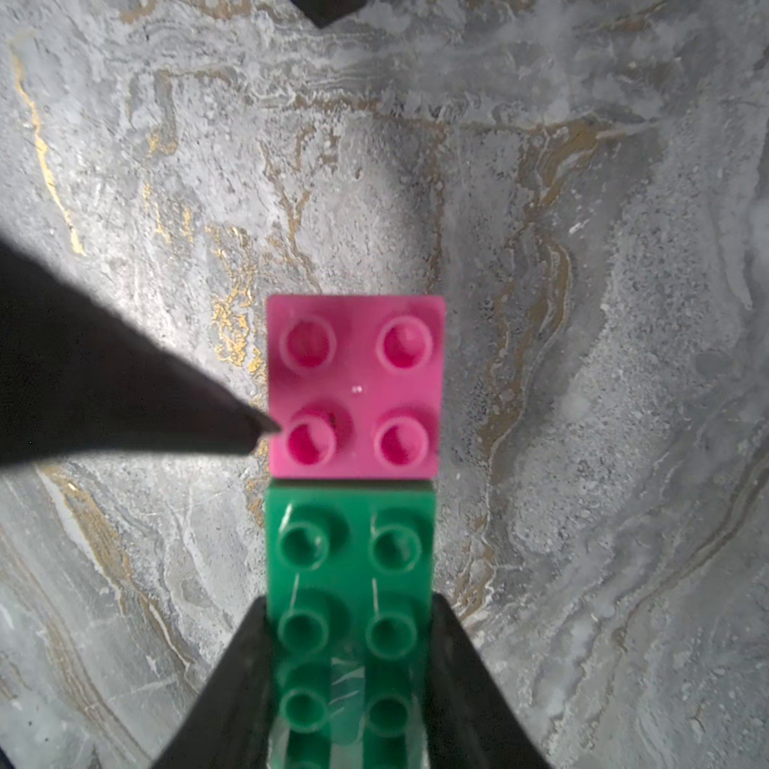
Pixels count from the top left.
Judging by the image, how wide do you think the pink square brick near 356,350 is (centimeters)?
3.2
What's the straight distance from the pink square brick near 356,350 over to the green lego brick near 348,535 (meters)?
0.032
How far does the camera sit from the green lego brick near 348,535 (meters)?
0.080
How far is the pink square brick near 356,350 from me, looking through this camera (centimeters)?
7.9
